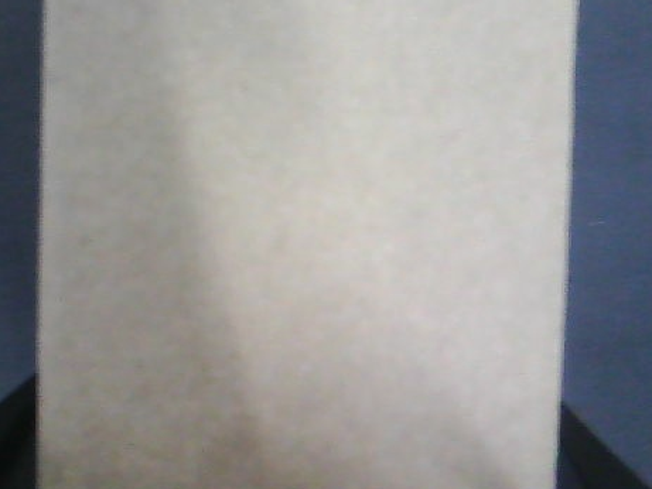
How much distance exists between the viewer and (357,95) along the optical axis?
3.17 inches

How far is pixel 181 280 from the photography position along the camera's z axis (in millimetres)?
81

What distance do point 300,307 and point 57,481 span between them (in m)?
0.03

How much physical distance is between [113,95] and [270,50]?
0.063ft

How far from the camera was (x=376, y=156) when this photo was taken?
0.08 m

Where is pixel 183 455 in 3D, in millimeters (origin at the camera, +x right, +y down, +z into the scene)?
(-16, 24, 80)

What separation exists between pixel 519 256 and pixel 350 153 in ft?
0.08

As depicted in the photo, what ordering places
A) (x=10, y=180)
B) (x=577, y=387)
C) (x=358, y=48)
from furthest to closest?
(x=577, y=387)
(x=10, y=180)
(x=358, y=48)

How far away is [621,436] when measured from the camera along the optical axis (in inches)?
12.90

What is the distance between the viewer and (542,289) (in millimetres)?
85

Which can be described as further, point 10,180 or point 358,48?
point 10,180

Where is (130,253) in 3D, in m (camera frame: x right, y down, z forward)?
(-0.023, 0.001, 0.081)

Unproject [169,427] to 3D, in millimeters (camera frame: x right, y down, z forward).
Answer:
(-18, 21, 80)

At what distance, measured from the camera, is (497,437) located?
8.4 cm

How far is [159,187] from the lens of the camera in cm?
8.1

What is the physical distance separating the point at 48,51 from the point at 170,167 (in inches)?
0.77

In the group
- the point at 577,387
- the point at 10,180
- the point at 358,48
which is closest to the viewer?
the point at 358,48

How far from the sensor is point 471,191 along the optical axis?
8.3 centimetres

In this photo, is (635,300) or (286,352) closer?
(286,352)

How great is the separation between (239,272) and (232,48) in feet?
0.09

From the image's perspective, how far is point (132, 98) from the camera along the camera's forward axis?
0.264 feet

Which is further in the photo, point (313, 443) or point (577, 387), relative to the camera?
point (577, 387)
